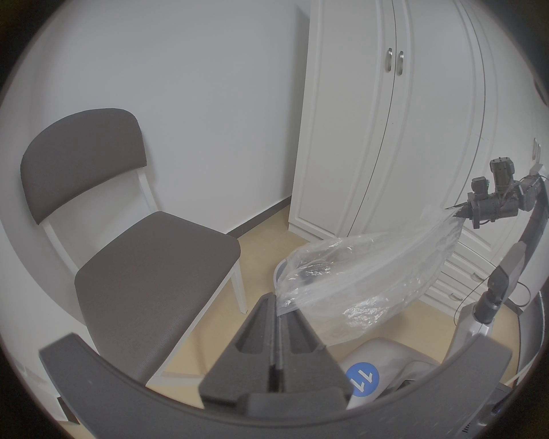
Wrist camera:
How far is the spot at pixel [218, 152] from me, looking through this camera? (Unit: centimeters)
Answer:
Approximately 61.4 cm.
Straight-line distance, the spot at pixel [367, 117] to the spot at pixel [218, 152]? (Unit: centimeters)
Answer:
Approximately 66.7 cm.
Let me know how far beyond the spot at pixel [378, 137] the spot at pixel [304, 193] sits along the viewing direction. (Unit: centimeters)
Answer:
Approximately 37.1 cm.
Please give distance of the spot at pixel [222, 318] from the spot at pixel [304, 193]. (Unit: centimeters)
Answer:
Approximately 77.4 cm.
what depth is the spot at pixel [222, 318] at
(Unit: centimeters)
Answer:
Approximately 55.9 cm.
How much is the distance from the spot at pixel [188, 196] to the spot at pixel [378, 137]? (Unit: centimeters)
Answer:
Approximately 85.1 cm.
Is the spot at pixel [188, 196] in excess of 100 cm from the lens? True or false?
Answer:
False.
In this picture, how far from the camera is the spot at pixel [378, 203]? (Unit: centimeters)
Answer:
Approximately 60.1 cm.
